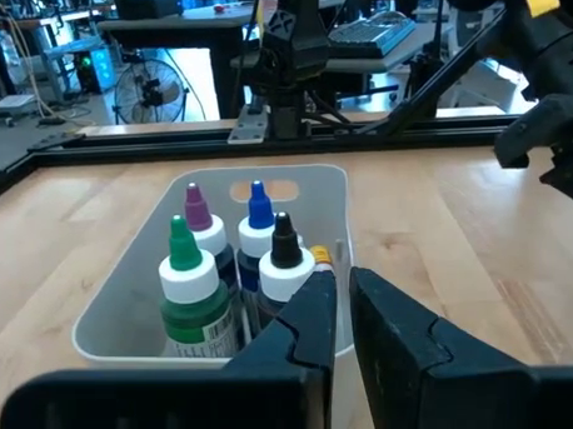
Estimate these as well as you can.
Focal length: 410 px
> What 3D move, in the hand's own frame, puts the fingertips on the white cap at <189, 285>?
You'd move 6.2 cm to the left, 4.4 cm down and 7.0 cm forward.
